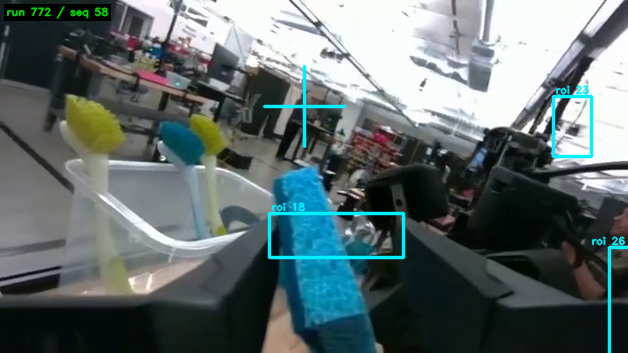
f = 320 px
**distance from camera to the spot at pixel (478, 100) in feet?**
15.5 ft

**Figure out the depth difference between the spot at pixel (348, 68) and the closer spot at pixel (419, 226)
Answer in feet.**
16.6 ft

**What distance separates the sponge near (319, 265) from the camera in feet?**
0.3 ft

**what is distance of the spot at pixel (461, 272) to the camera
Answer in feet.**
0.2 ft

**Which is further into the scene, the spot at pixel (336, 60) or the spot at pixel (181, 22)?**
the spot at pixel (336, 60)

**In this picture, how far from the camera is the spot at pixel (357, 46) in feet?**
16.6 ft

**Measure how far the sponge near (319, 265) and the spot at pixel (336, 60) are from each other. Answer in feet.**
17.8 ft

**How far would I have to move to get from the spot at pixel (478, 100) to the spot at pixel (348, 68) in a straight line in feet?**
6.7 ft

